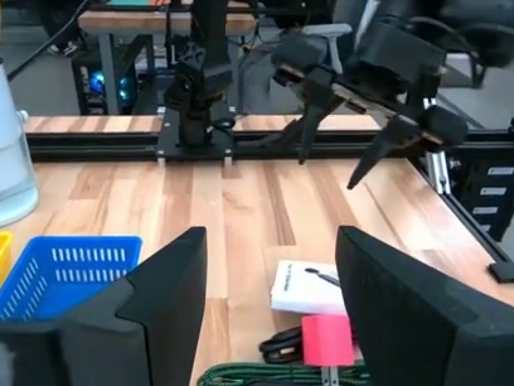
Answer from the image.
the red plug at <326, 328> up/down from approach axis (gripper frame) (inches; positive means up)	-6.8
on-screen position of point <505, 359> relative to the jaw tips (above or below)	below
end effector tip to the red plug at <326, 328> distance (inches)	9.8
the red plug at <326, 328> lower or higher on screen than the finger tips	lower
